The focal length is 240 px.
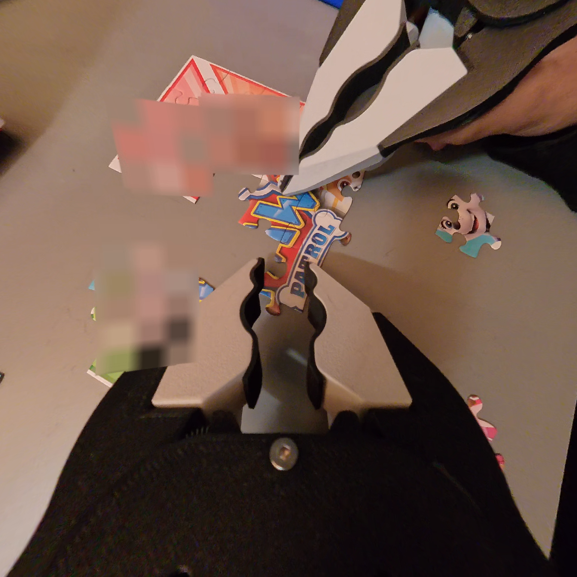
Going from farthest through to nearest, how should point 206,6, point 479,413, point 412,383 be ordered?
1. point 206,6
2. point 479,413
3. point 412,383

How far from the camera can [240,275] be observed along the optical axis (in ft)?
0.382

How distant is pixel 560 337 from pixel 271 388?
19.5 centimetres

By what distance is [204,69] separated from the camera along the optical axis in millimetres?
194

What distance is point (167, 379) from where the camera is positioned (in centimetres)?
6.9

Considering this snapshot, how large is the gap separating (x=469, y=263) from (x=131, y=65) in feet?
0.974

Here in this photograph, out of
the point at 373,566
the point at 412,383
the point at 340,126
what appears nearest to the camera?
the point at 373,566

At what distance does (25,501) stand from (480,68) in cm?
29.0

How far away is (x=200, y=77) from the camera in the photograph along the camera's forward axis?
192 mm

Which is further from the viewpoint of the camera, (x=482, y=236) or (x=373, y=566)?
(x=482, y=236)

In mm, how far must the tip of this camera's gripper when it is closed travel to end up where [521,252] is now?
170

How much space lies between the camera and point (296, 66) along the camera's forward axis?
201mm

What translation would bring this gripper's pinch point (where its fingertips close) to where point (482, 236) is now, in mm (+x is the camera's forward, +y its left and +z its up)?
(23, -140, 23)

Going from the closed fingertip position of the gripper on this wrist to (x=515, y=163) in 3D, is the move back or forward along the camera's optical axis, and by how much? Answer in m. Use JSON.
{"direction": "forward", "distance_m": 0.034}

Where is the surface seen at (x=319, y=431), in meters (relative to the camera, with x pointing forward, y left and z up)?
(0.140, -0.018, -0.083)

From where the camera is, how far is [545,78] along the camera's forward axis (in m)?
0.113

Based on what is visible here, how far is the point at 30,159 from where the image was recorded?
16.7 cm

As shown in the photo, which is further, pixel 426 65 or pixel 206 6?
pixel 206 6

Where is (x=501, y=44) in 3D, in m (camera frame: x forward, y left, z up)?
(0.093, -0.082, 0.094)

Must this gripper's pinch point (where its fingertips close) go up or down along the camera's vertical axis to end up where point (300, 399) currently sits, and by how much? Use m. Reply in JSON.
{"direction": "down", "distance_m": 0.080}

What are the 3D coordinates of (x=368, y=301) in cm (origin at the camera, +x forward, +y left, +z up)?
(16.0, -5.3, -0.8)

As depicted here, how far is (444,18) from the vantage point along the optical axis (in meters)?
0.112

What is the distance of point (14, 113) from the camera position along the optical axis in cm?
17.4

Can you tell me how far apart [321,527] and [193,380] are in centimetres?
4.5

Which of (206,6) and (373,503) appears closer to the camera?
(373,503)

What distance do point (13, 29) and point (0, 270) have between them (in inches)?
7.91

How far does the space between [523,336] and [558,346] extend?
2.4cm
